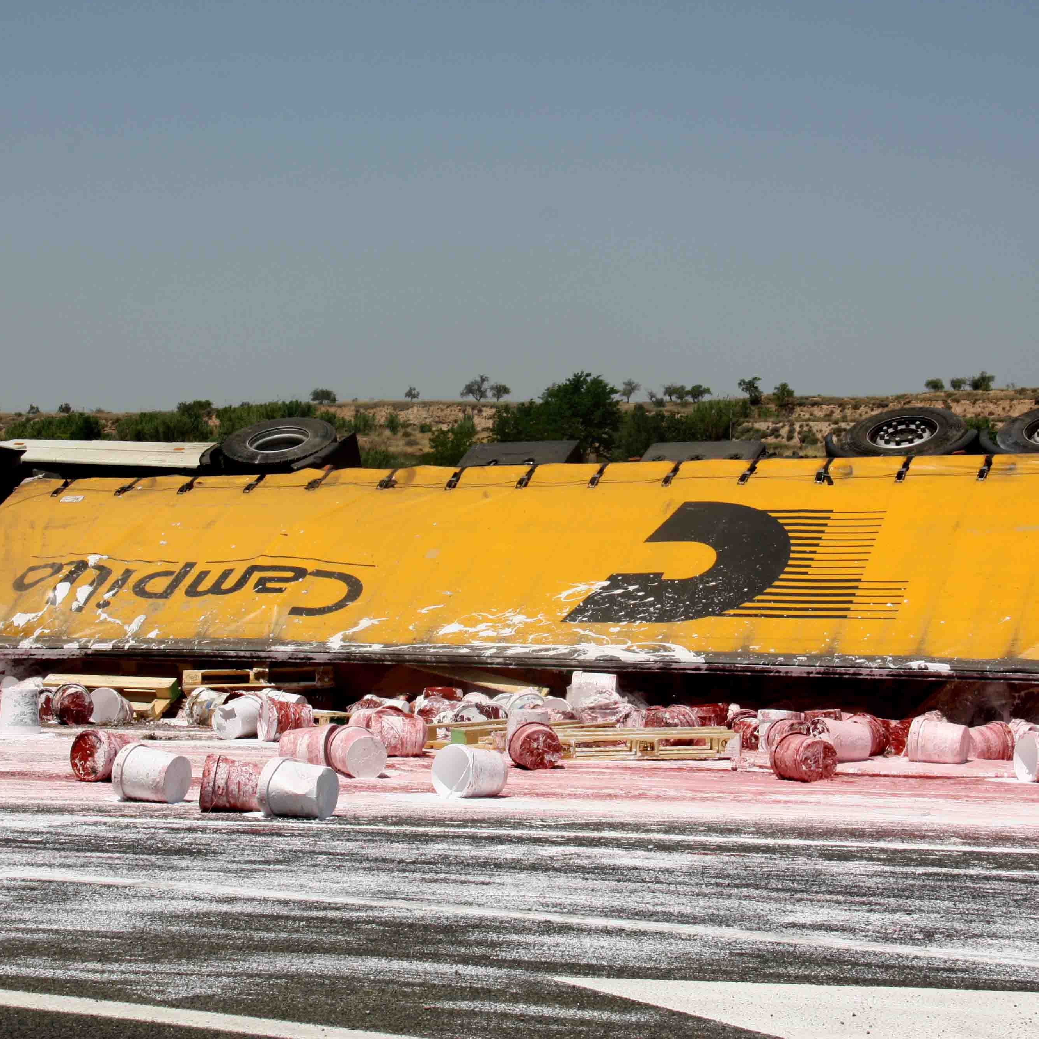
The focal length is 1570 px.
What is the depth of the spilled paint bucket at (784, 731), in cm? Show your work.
Edge pixels: (763, 744), (808, 721)
Physical span ≈ 35.0 cm
Span in pixels = √((808 - 763)² + (744 - 721)²) = 51 px
Distance from the camera = focal length · physical span / span in pixels = 1570 · 35.0 / 51 = 1077.5 cm
